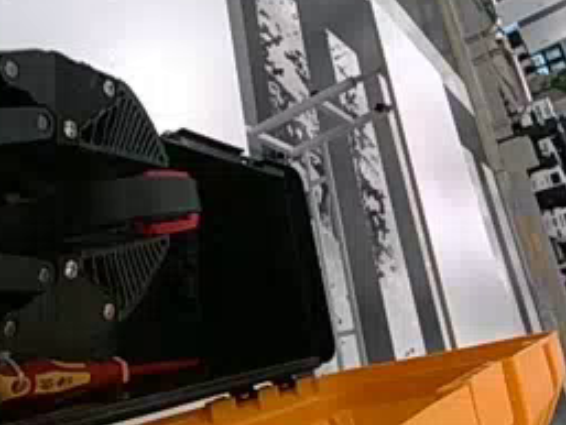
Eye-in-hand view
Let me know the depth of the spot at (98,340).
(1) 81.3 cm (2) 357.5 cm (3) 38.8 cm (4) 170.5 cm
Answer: (3)
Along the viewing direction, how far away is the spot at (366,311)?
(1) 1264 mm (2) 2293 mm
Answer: (2)
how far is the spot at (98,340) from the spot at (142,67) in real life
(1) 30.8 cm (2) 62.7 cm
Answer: (1)
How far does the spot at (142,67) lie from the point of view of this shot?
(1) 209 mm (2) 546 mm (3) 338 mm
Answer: (2)
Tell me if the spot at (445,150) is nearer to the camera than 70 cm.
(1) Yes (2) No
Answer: (2)
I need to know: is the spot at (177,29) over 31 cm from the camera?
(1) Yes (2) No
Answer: (1)
